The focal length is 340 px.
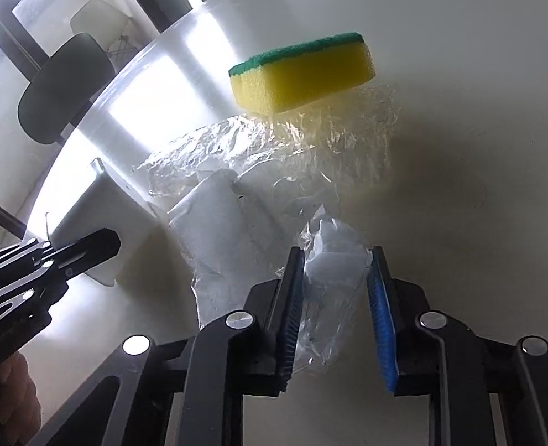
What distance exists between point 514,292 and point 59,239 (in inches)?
9.53

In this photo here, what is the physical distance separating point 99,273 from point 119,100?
0.934 ft

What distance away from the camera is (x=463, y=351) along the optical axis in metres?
0.064

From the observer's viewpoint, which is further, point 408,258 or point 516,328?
point 408,258

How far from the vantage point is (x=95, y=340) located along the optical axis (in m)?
0.219

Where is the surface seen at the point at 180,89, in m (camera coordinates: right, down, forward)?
(-0.101, -0.133, 0.326)

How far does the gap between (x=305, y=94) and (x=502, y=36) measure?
0.160m

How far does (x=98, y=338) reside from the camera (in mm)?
219

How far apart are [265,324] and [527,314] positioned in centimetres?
10.5

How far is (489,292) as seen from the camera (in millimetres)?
119

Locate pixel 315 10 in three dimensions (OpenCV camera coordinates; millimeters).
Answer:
(34, -207, 287)

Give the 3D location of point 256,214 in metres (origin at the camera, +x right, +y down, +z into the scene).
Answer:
(-0.008, -0.004, 0.145)

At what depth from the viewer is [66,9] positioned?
5.108ft

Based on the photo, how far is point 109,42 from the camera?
1985 mm

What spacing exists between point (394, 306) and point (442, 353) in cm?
2.2

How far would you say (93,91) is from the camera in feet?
3.991

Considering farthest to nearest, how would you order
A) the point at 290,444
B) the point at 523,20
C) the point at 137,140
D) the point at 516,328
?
the point at 137,140 → the point at 523,20 → the point at 290,444 → the point at 516,328

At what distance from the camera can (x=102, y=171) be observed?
0.610 feet

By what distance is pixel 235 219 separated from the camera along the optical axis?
5.76 inches

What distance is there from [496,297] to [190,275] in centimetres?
16.3

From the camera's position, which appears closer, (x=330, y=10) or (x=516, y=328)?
(x=516, y=328)

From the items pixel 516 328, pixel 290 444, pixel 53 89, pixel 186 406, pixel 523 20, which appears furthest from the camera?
pixel 53 89

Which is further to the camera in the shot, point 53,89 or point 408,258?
point 53,89
